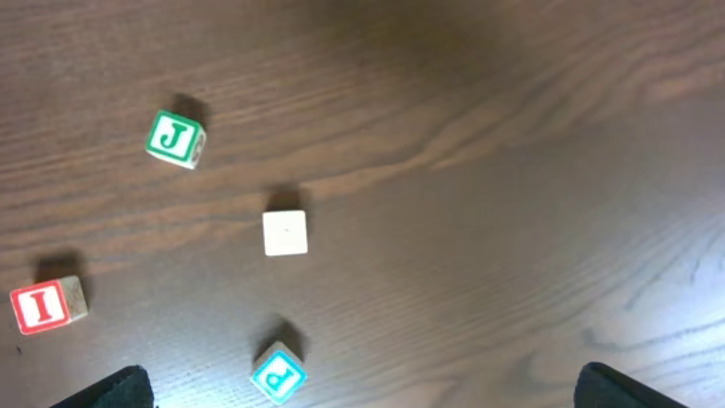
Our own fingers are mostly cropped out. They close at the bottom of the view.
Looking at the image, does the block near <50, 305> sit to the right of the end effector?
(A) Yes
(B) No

B

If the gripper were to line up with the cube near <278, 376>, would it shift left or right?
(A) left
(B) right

A

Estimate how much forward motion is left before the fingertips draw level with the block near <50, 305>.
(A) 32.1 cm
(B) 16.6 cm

B

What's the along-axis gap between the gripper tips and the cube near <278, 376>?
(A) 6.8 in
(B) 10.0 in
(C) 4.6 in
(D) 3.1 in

A

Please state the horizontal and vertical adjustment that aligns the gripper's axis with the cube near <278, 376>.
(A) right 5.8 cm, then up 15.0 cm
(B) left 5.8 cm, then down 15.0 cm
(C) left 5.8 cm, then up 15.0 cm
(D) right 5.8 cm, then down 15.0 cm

B

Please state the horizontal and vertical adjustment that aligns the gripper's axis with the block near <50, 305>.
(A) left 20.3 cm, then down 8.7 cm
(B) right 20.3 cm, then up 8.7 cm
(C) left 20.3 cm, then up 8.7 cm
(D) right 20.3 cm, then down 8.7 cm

A

